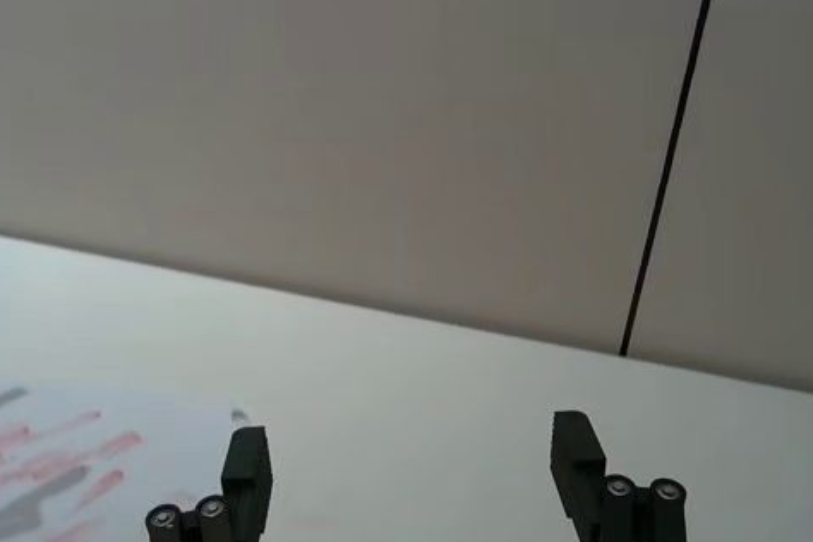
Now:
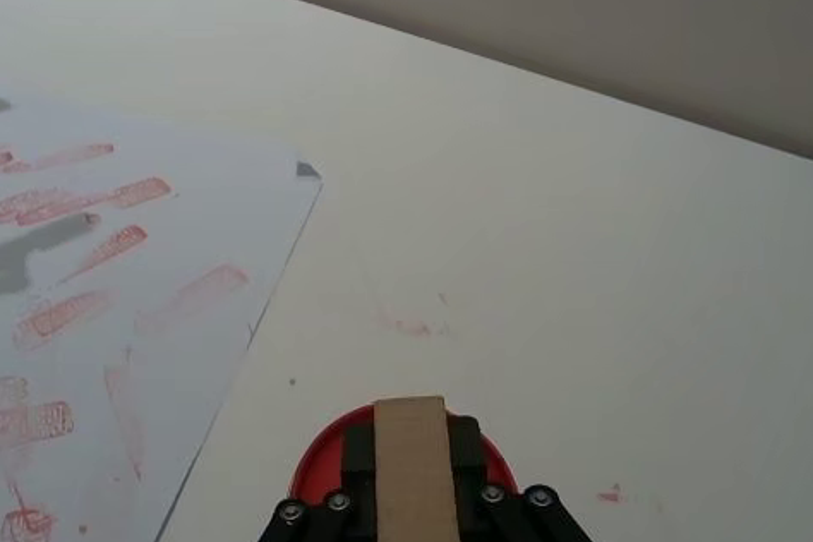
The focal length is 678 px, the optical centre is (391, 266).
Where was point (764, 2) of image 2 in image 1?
[544, 256]
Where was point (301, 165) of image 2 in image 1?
[234, 411]
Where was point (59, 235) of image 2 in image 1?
[62, 484]
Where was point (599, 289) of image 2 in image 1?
[448, 474]
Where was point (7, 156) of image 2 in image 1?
[25, 430]
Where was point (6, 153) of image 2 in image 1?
[24, 428]
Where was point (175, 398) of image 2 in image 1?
out of view
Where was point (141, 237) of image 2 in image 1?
[120, 478]
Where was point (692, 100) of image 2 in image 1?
[522, 321]
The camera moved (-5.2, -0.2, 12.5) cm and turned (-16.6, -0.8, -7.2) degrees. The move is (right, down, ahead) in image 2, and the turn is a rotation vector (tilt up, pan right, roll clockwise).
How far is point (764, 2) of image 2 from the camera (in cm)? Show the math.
Match in image 1: (544, 256)
Lens distortion: small
Corrected for the turn = (544, 256) rotated by (16.6, 0.8, 7.2) degrees = (574, 75)
Disparity in x = 574 - 764 = -190 px
Pixels from centre = 574 - 391 = 183 px
Depth = (focal length × move right - pixels from centre × move ahead) / disparity = (678 × (-5.2) - 183 × 12.5) / (-190) = (-3525.6 - 2287.5) / (-190) = -5813.1 / (-190) = 30.6 cm
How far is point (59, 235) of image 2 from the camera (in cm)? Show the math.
Match in image 1: (62, 484)
Lens distortion: small
Corrected for the turn = (62, 484) rotated by (16.6, 0.8, 7.2) degrees = (75, 241)
Disparity in x = 75 - 59 = 16 px
Pixels from centre = 75 - 391 = -316 px
Depth = (focal length × move right - pixels from centre × move ahead) / disparity = (678 × (-5.2) - (-316) × 12.5) / 16 = (-3525.6 - (-3950)) / 16 = 424.4 / 16 = 26.5 cm
